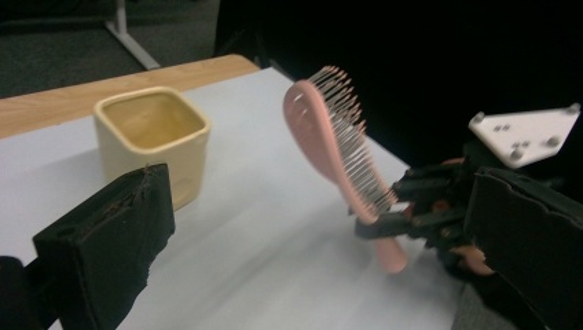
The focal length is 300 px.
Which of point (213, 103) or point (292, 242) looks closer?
point (292, 242)

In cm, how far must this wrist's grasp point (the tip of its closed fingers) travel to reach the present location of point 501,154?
17.2

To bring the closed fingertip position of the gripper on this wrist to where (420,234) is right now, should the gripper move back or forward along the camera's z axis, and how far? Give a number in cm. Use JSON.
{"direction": "forward", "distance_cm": 12.4}

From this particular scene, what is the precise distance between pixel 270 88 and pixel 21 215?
1.356 feet

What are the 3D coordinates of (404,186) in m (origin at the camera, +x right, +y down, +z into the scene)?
(0.102, 0.019, 0.268)

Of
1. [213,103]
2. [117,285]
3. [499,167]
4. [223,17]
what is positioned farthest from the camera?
[223,17]

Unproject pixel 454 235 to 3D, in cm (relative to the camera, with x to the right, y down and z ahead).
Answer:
(12.4, 5.4, 22.5)

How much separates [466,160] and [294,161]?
0.821 ft

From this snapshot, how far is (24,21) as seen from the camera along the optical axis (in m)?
1.483

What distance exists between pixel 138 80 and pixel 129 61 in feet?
4.051

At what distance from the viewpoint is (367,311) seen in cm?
32.4

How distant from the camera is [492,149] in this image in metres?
0.218

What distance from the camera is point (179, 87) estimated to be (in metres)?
0.525

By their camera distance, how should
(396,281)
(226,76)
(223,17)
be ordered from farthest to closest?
(223,17), (226,76), (396,281)

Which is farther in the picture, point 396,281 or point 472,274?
point 396,281

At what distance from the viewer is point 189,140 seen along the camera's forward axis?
10.54 inches

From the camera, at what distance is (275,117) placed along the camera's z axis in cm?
51.6

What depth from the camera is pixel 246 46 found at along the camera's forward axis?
5.069ft

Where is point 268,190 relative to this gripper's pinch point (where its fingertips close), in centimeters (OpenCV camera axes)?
(-4.0, 2.6, 28.7)

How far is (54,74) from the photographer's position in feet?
4.269

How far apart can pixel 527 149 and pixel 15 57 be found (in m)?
1.822

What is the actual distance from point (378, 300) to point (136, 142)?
1.058 feet

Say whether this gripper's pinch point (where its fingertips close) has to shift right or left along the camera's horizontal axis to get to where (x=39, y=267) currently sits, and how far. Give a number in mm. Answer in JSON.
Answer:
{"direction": "left", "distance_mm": 57}

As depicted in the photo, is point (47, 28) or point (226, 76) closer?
point (226, 76)

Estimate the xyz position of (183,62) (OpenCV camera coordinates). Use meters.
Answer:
(-0.605, -0.577, 1.669)

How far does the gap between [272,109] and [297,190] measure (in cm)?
18.2

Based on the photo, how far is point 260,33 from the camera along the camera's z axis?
1479mm
